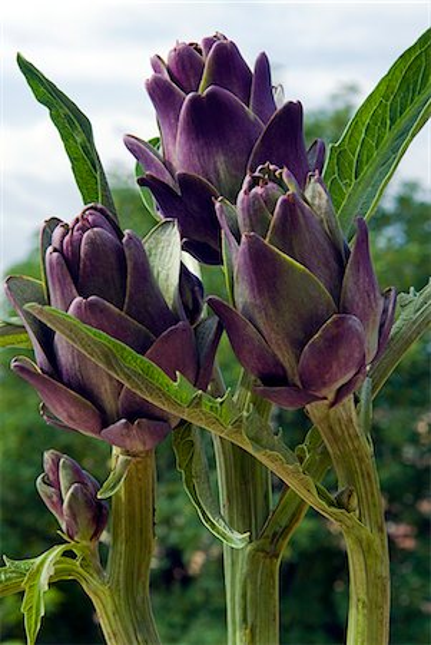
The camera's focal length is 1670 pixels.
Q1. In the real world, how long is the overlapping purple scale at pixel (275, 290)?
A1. Roughly 2.0 inches

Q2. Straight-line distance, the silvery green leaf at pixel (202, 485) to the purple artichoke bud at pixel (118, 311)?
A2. Roughly 3.0 inches

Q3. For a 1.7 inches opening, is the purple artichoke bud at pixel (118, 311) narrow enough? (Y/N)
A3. N

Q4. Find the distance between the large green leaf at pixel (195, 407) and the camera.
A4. Roughly 21.8 inches

